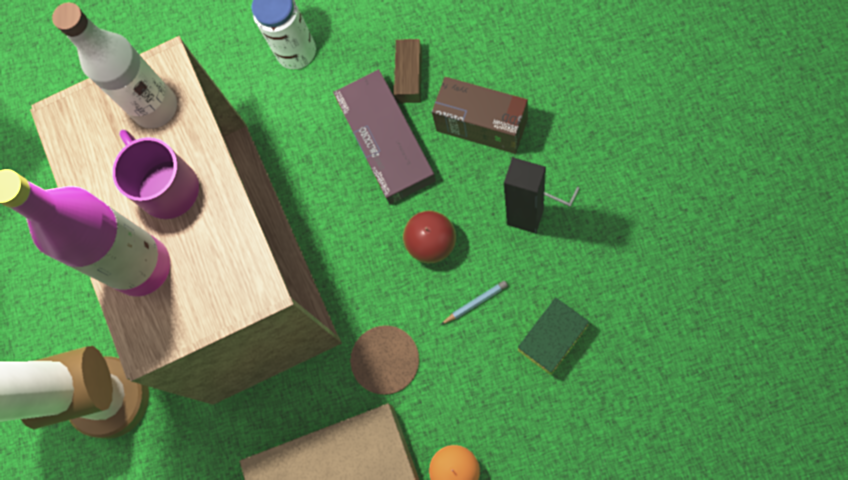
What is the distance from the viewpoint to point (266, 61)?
149.6 centimetres

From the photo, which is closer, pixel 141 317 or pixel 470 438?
pixel 141 317

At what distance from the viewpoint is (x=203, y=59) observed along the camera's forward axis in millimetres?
1510

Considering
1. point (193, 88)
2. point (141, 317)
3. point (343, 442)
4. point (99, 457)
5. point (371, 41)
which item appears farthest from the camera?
point (371, 41)

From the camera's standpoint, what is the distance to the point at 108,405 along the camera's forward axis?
1239 mm

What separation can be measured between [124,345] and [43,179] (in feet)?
1.71

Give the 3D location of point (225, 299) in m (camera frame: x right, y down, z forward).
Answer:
(-0.234, 0.070, 1.090)

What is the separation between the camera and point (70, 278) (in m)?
1.43

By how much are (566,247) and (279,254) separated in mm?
430

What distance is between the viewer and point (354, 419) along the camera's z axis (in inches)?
50.35

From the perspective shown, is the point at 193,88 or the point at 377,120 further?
the point at 377,120

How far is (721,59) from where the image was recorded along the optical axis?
141.2 centimetres

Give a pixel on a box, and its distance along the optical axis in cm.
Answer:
[384,136], 140.0 cm

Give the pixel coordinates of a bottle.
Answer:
(117, 69)

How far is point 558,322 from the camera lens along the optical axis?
130.2cm

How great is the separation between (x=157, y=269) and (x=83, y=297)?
0.41 metres

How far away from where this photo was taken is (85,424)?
52.50 inches

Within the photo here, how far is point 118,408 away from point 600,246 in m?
0.74

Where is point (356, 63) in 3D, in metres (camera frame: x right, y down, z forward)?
(-0.108, -0.282, 1.478)
